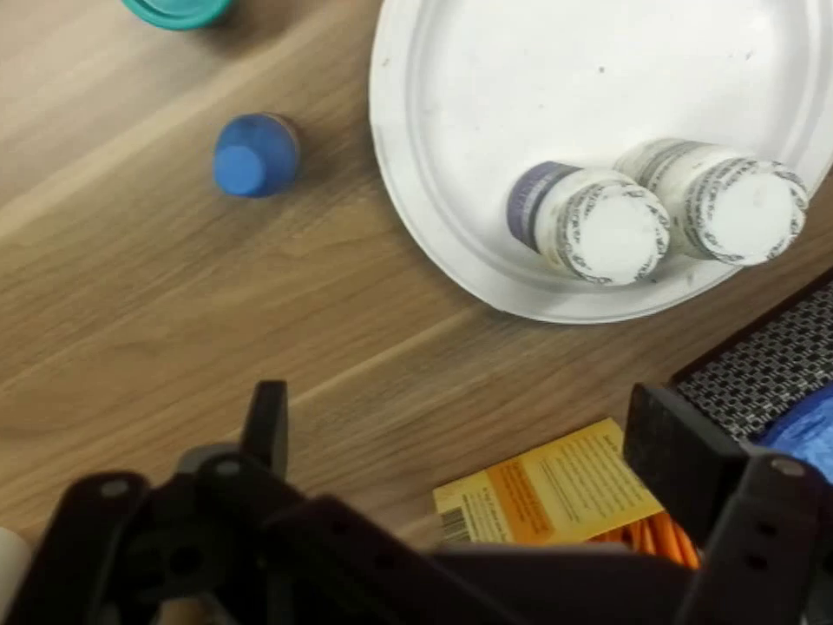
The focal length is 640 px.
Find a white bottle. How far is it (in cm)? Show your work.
Pixel: (736, 198)
Endpoints: (697, 258), (720, 146)
Size in the image = √((720 - 697)² + (258 - 146)²) = 114 px
Actual size ≈ 4.4 cm
Depth = focal length · actual size / size in the image = 640 · 4.4 / 114 = 24.7 cm
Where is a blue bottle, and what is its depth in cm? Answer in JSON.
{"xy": [257, 144], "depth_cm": 22.2}
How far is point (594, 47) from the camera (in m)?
0.30
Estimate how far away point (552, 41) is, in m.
0.29
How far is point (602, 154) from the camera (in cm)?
31.2
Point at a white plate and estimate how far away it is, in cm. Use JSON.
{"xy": [520, 83], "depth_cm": 30.1}
